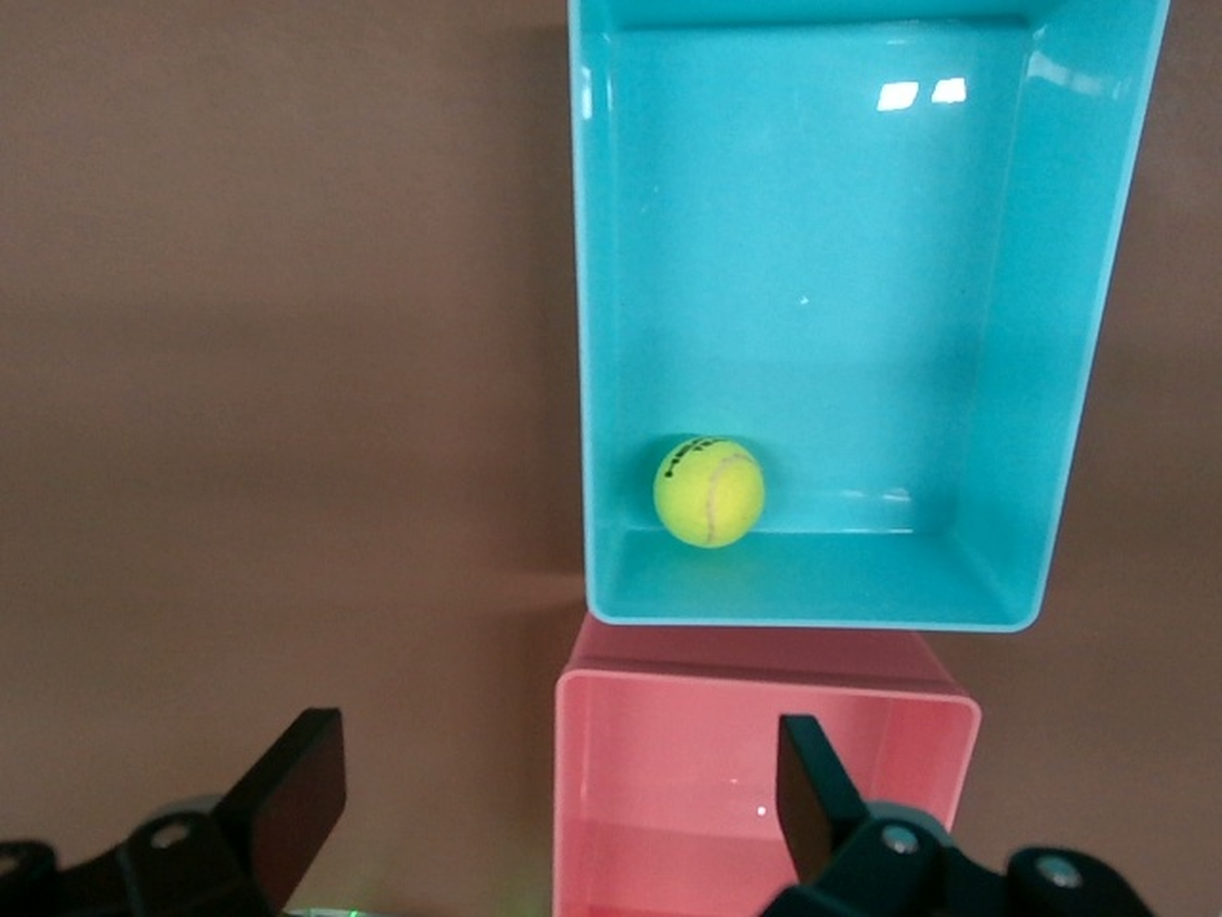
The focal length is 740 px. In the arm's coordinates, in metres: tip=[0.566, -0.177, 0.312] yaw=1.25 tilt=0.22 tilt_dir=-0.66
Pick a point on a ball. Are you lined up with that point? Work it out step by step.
Ball: pixel (711, 491)
Going straight down, the gripper lands at: (630, 394)
Gap right in the picture ≈ 0.048 m
Gap up in the picture ≈ -0.042 m
Picture right, in the arm's axes = (cos(yaw), sin(yaw)) = (cos(1.25), sin(1.25)) = (0.315, 0.949)
Picture up, in the arm's axes = (-sin(yaw), cos(yaw)) = (-0.949, 0.315)
Move = gap right · picture right + gap up · picture up = 0.048 · (0.315, 0.949) + (-0.042) · (-0.949, 0.315) = (0.055, 0.032) m
New position = tip + move = (0.566, -0.177) + (0.055, 0.032) = (0.621, -0.145) m
Distance to move = √(0.055² + 0.032²) = 0.064 m
Lined up (within 0.02 m)? 0.064 ≥ 0.02, so no
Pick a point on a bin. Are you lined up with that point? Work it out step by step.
Bin: pixel (1081, 363)
Going straight down, the gripper lands at: (630, 394)
Gap right in the picture ≈ 0.220 m
Gap up in the picture ≈ 0.040 m
Picture right, in the arm's axes = (cos(yaw), sin(yaw)) = (cos(1.25), sin(1.25)) = (0.315, 0.949)
Picture up, in the arm's axes = (-sin(yaw), cos(yaw)) = (-0.949, 0.315)
Move = gap right · picture right + gap up · picture up = 0.220 · (0.315, 0.949) + 0.040 · (-0.949, 0.315) = (0.031, 0.221) m
New position = tip + move = (0.566, -0.177) + (0.031, 0.221) = (0.597, 0.044) m
Distance to move = √(0.031² + 0.221²) = 0.223 m
Lined up (within 0.02 m)? 0.223 ≥ 0.02, so no
